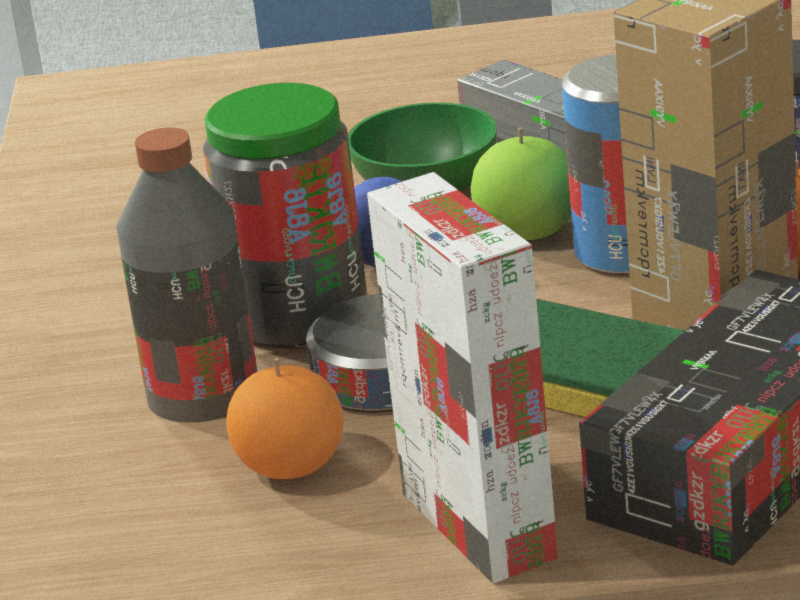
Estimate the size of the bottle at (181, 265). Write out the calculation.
Actual size ≈ 16.9 cm
Edge pixels: (159, 128), (208, 420)
Apparent size = √((208 − 159)² + (420 − 128)²) = 296 px
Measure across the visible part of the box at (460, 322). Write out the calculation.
Actual size ≈ 20.1 cm
Edge pixels: (444, 180), (492, 583)
Apparent size = √((492 − 444)² + (583 − 180)²) = 406 px
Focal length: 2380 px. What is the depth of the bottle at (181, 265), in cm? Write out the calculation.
Distance = focal length × actual size / apparent size = 2380 × 16.9 / 296 = 135.9 cm
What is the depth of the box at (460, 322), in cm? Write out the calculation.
Distance = focal length × actual size / apparent size = 2380 × 20.1 / 406 = 117.8 cm
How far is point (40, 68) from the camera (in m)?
2.751
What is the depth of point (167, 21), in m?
4.080
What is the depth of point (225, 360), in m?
1.338
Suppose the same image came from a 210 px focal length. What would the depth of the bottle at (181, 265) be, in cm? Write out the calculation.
Distance = focal length × actual size / apparent size = 210 × 16.9 / 296 = 12.0 cm
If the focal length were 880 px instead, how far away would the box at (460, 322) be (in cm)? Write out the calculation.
Distance = focal length × actual size / apparent size = 880 × 20.1 / 406 = 43.6 cm
